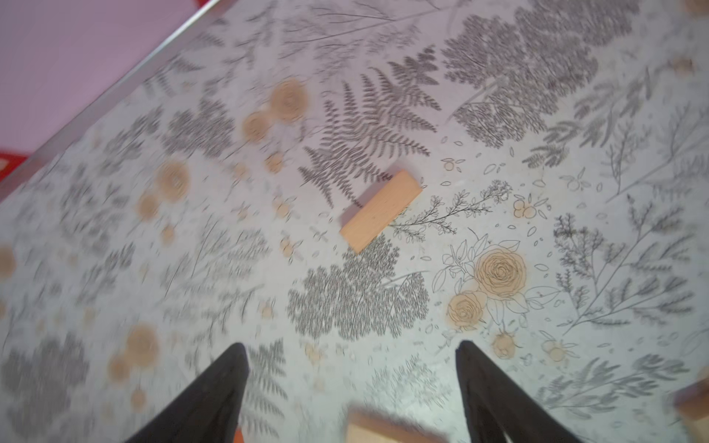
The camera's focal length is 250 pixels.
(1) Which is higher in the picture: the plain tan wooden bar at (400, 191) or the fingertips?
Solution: the plain tan wooden bar at (400, 191)
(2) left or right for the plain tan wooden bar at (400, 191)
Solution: right
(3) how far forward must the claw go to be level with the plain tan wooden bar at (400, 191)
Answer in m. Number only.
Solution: 0.131
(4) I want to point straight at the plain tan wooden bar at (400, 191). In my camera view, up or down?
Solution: up
